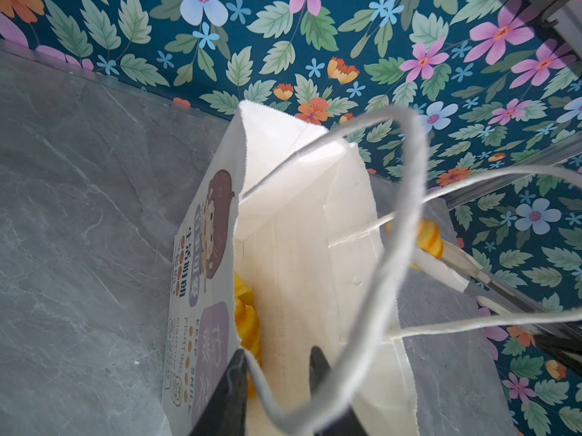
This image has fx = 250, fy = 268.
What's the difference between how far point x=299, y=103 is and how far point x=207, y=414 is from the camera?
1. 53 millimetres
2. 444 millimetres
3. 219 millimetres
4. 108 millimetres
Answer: 2.
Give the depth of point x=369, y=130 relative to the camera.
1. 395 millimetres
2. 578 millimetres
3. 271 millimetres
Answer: 2.
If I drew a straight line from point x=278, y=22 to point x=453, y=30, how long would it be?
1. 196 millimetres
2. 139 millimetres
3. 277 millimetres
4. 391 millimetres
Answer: 3.
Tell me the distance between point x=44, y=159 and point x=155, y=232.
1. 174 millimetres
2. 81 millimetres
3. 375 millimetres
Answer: 1.
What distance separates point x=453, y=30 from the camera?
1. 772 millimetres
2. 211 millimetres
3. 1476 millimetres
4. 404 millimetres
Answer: 4.
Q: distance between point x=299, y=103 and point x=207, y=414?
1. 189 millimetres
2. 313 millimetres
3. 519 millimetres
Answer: 3.
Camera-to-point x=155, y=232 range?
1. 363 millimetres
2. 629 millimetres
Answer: 1.
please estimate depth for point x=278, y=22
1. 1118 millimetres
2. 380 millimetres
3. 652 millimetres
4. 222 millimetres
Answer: 2.
